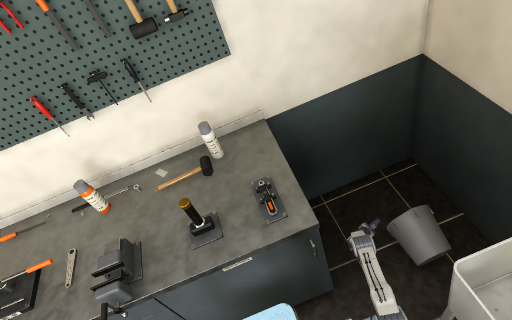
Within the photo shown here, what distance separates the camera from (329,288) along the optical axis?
6.104ft

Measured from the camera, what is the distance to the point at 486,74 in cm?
145.0

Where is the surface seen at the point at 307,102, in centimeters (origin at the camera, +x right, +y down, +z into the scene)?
(28.4, -31.7, 181.3)

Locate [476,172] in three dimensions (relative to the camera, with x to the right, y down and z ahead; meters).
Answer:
(1.194, 0.068, 1.782)

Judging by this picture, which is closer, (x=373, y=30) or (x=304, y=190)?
(x=373, y=30)

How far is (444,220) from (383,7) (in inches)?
53.21

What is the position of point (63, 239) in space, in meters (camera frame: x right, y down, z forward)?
(-0.939, 0.388, 1.605)

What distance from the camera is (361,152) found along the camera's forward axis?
2.24 metres

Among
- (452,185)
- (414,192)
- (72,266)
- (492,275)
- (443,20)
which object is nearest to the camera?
(492,275)

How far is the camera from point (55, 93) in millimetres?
1375

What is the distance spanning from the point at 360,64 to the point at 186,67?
3.008ft

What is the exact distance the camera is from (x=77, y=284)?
4.628 ft

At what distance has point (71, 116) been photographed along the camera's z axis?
146.2 cm

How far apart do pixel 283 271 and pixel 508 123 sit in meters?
1.20

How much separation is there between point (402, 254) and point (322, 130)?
0.90 metres

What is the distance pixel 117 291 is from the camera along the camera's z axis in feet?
3.91

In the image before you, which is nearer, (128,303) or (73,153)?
(128,303)

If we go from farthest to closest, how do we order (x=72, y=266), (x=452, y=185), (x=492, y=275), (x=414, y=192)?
(x=414, y=192), (x=452, y=185), (x=72, y=266), (x=492, y=275)

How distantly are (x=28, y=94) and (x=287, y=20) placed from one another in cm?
113.6

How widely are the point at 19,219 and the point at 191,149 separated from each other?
39.08 inches

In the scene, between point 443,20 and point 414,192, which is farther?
point 414,192

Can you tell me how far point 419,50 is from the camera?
180.2 cm

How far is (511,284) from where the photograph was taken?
1287 mm
